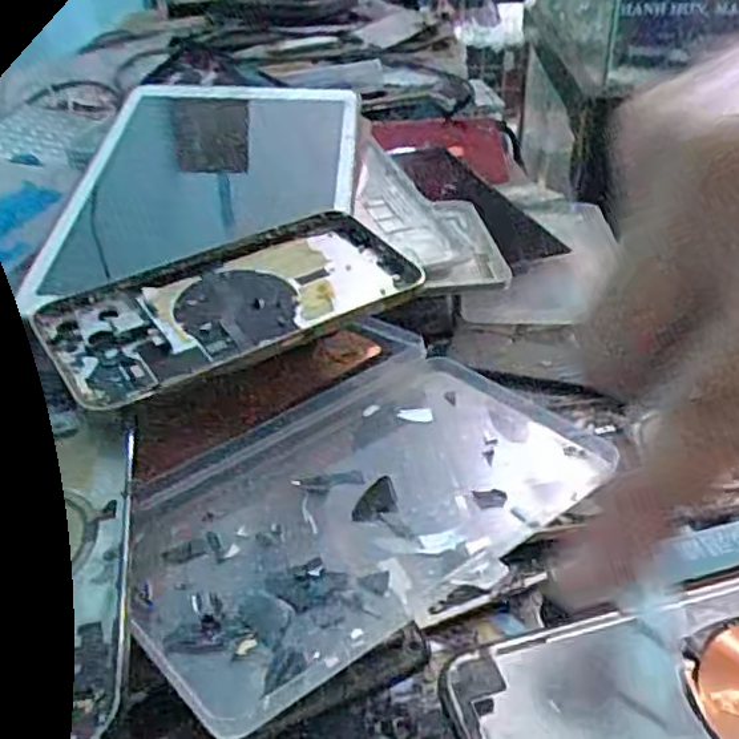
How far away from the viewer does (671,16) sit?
93.5 centimetres

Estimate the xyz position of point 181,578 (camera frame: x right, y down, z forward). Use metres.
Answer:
(-0.061, 0.068, 0.251)

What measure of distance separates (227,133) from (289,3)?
0.607 meters

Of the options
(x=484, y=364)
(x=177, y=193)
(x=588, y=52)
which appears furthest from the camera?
(x=588, y=52)

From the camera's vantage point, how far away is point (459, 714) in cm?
17.7

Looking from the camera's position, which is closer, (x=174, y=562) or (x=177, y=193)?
(x=174, y=562)

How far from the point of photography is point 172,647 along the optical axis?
226 mm

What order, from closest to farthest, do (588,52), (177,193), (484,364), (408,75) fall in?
(484,364), (177,193), (408,75), (588,52)

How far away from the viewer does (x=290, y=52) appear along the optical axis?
913mm

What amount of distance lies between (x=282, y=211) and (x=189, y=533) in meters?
0.381

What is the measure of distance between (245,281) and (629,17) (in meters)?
0.823

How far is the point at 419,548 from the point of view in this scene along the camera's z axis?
0.258 metres

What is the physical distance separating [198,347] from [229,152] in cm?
27.4

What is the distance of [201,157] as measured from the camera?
555 mm

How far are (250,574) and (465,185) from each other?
15.23 inches

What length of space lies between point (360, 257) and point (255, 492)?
139mm

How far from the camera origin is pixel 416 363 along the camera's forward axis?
35.1 cm

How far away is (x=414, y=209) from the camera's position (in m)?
0.483

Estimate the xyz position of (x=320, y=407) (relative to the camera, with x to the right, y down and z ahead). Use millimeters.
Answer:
(-20, 16, 318)

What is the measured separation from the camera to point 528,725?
174mm

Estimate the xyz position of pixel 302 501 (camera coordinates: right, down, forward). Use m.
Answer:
(-0.024, 0.048, 0.282)

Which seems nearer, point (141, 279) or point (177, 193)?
point (141, 279)
